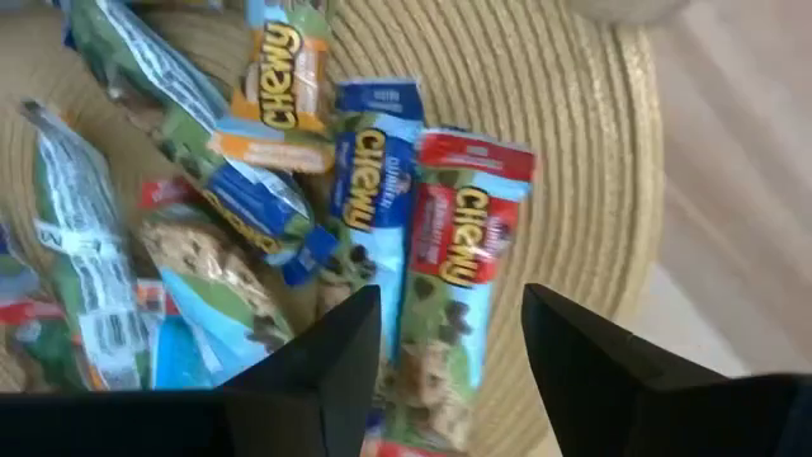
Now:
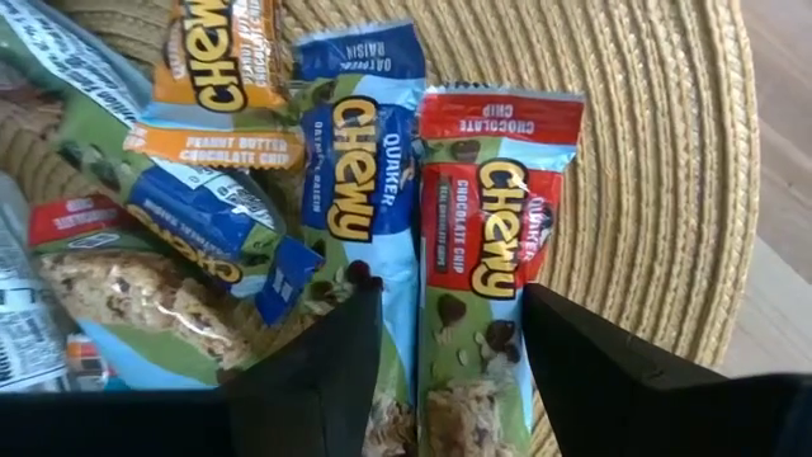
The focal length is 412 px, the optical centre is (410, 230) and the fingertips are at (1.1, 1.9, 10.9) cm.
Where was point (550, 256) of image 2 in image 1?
[506, 261]
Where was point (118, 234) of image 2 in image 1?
[192, 209]
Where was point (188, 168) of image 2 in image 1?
[250, 167]
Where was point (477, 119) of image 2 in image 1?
[462, 157]
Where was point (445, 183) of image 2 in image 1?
[431, 199]
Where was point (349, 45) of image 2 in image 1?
[376, 90]
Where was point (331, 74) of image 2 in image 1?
[361, 109]
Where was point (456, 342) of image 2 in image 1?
[424, 312]
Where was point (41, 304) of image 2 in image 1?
[122, 254]
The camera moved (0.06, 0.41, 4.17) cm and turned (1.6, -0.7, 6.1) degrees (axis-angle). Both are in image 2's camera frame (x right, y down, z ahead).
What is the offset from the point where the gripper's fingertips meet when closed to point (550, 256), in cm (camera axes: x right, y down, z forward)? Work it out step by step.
Match in image 1: (506, 261)
Lens distortion: small
Corrected for the turn = (506, 261) rotated by (-1.6, 0.7, -6.1) degrees = (515, 262)
Disparity in x = 515 - 550 = -35 px
Pixels from centre = 515 - 410 = 105 px
Depth = (focal length * move right - pixels from centre * move ahead) / disparity = (412 * 0.06 - 105 * 4.17) / (-35) = (24.72 - 437.85) / (-35) = -413.13 / (-35) = 11.8 cm
Right of the camera = (x - centre x) * depth / focal length = (550 - 410) * 11.8 / 412 = 4.0 cm
Down from the camera = (y - centre y) * depth / focal length = (256 - 230) * 11.8 / 412 = 0.7 cm
From the fingertips = (right, down, depth) - fingertips = (4.0, 0.7, 11.8) - (1.1, 1.9, 10.9) = (2.9, -1.2, 0.9) cm
Is that point where the fingertips would close? maybe
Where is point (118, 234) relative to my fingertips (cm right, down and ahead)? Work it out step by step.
Match in image 1: (192, 209)
Lens distortion: small
Corrected for the turn = (192, 209) rotated by (-1.6, 0.7, -6.1) degrees = (198, 243)
Disparity in x = 198 - 118 = 80 px
Pixels from centre = 198 - 410 = -212 px
Depth = (focal length * move right - pixels from centre * move ahead) / disparity = (412 * 0.06 - (-212) * 4.17) / 80 = (24.72 - (-884.04)) / 80 = 908.76 / 80 = 11.4 cm
Right of the camera = (x - centre x) * depth / focal length = (118 - 410) * 11.4 / 412 = -8.1 cm
Down from the camera = (y - centre y) * depth / focal length = (234 - 230) * 11.4 / 412 = 0.1 cm
From the fingertips = (right, down, depth) - fingertips = (-8.1, 0.1, 11.4) - (1.1, 1.9, 10.9) = (-9.2, -1.8, 0.5) cm
Is that point where the fingertips would close? no
